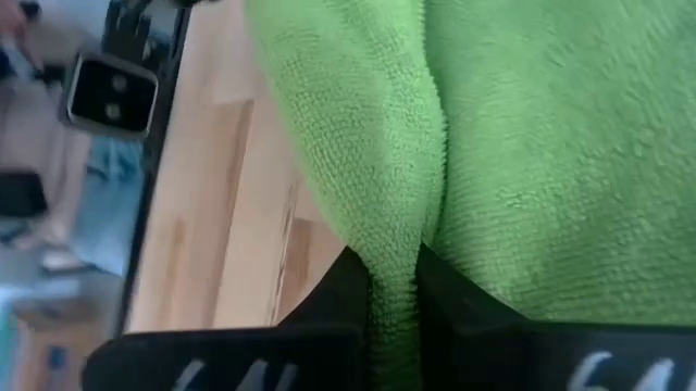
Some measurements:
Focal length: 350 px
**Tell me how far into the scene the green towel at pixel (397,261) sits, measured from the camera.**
Approx. 9.3 cm.

